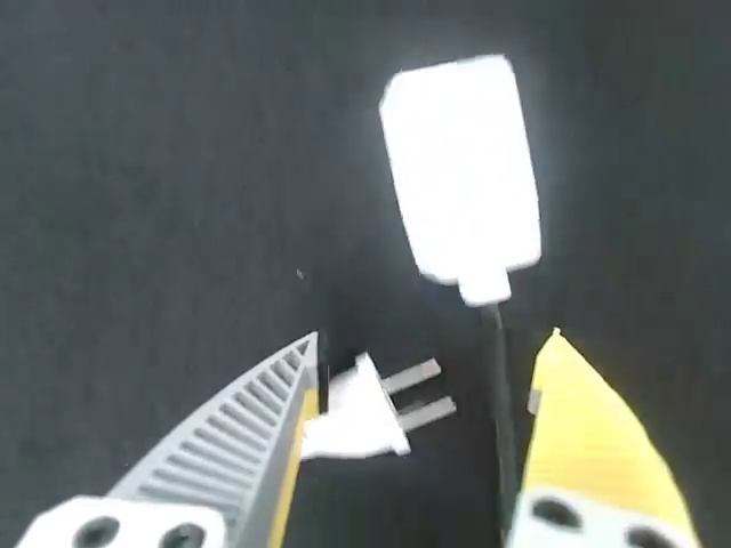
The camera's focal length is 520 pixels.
Operator: Tell me which of the spot at (696, 236) and the spot at (459, 77) is more distant from the lens.
Robot: the spot at (696, 236)
Operator: The spot at (191, 230) is how far from the camera? In cm, please.
Robot: around 12.9 centimeters
Operator: Is the spot at (722, 352) or is the spot at (436, 140) the farther one from the camera?
Robot: the spot at (722, 352)
Operator: How far off is the spot at (136, 436) from whoever took this picture? In cm, please.
Robot: around 13.2 centimeters
Operator: How far away from the viewer does the spot at (703, 104) sit? In cm, please.
Robot: around 14.2 centimeters
Operator: Report the point-to-point distance between the spot at (703, 104) and the spot at (459, 77). In cm, please.
Robot: around 7.5 centimeters
